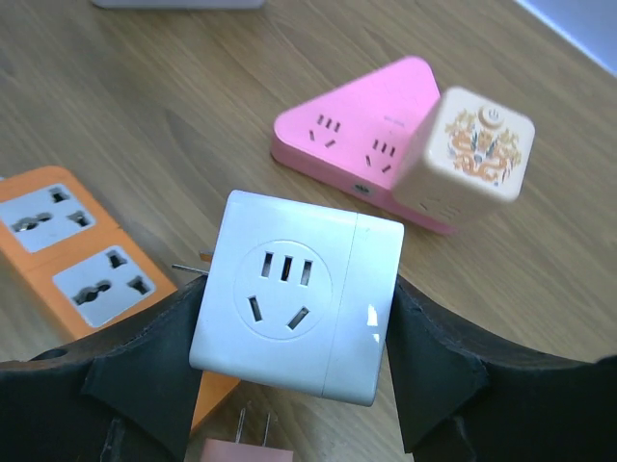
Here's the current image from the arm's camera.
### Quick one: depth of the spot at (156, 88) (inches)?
11.3

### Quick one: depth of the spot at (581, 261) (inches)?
11.7

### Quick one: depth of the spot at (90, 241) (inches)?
7.5

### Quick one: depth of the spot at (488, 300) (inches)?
10.4

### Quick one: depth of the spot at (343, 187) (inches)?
10.6

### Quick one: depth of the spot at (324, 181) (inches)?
10.7

